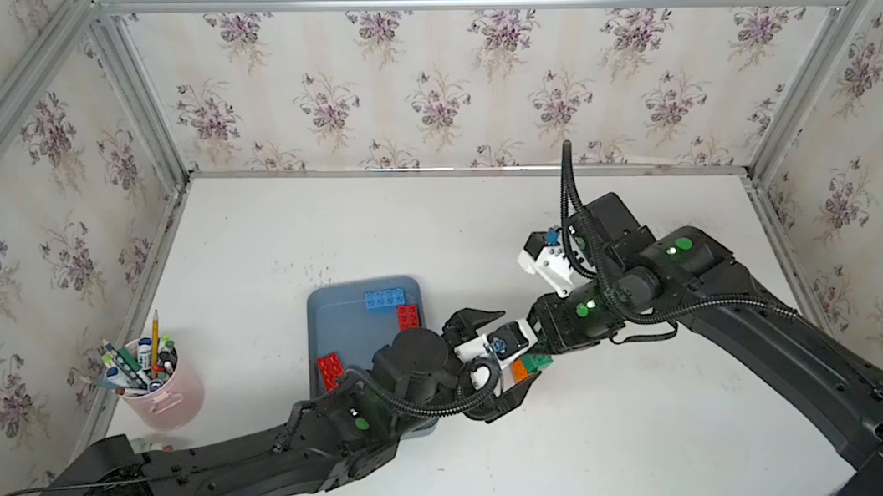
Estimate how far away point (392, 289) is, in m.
1.032
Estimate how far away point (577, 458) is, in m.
0.877
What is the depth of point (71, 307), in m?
0.953
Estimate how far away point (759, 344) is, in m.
0.502
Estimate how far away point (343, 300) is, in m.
1.021
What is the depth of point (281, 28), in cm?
105.5
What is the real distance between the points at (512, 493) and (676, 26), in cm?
80.8
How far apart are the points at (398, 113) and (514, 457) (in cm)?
66.1
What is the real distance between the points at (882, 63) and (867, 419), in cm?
75.0
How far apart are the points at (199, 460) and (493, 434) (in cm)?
50.3
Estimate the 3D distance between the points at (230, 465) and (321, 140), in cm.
82.6
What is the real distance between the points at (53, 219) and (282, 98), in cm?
43.4
